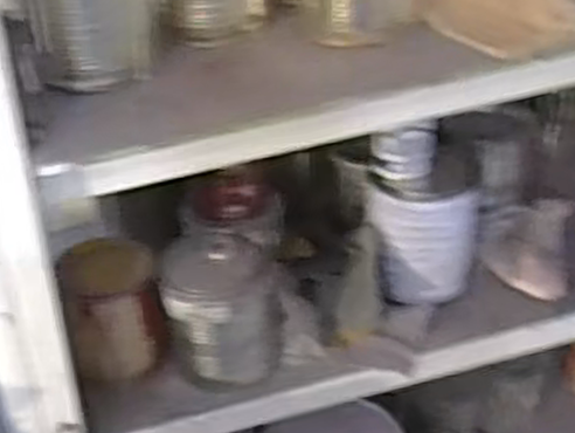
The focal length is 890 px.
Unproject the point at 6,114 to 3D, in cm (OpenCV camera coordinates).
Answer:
(-18.4, -6.7, 57.5)

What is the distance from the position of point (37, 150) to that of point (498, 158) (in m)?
0.513

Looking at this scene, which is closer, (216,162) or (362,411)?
(216,162)

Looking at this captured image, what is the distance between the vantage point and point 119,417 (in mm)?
844

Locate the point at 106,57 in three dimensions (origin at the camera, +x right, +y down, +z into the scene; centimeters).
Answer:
(-13.5, -11.7, 66.9)

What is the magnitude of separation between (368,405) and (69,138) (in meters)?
0.513

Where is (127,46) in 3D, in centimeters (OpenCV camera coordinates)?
(-12.0, -12.6, 67.4)

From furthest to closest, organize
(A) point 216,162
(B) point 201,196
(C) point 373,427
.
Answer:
(C) point 373,427 → (B) point 201,196 → (A) point 216,162

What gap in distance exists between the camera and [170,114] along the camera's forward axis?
67.7cm

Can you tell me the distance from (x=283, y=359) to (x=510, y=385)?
46.4 centimetres

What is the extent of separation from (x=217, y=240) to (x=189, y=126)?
0.153 metres

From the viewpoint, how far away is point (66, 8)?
650 mm

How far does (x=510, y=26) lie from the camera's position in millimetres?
725

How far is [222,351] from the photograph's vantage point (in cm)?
81.0

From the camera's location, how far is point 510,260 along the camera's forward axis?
96.8 centimetres

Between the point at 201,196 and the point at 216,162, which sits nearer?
the point at 216,162

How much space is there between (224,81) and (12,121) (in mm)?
170

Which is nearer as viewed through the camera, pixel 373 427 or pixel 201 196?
pixel 201 196

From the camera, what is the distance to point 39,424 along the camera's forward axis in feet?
2.394

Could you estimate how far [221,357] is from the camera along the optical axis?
0.811 meters

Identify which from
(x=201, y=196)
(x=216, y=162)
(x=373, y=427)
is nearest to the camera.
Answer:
(x=216, y=162)

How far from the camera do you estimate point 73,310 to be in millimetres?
788

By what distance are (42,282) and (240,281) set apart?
0.656 feet
